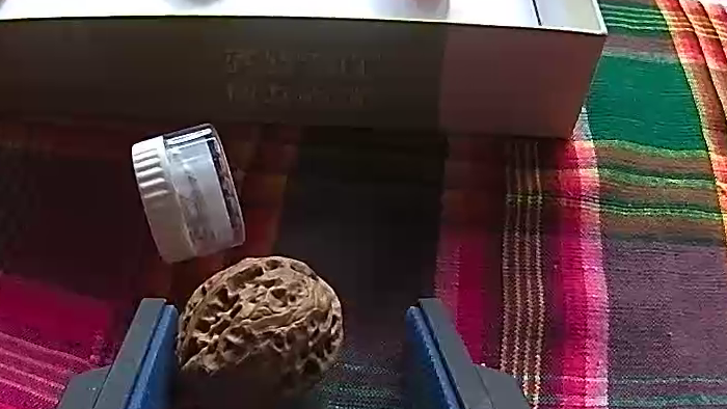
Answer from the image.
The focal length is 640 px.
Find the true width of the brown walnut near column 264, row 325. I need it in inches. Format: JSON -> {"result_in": 1.3}
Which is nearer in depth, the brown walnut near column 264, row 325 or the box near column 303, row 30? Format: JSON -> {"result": "brown walnut"}
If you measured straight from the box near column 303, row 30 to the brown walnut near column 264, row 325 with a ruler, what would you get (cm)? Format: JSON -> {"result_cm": 6.5}
